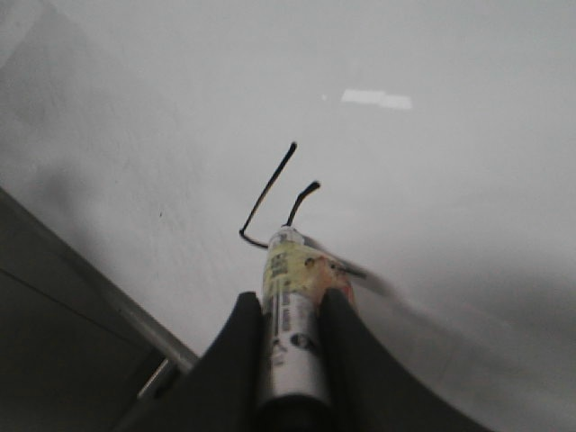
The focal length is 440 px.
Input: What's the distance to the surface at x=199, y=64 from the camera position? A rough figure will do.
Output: 223 mm
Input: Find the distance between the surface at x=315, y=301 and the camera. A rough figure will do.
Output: 114 mm
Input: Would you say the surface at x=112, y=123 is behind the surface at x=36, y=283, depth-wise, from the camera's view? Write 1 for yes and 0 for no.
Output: 0
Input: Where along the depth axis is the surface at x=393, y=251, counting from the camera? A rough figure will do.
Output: 162 mm
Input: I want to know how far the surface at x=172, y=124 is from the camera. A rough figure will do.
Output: 253 mm
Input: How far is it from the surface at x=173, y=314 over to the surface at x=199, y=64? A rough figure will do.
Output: 168 mm
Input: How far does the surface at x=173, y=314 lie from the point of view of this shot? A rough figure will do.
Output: 301 mm
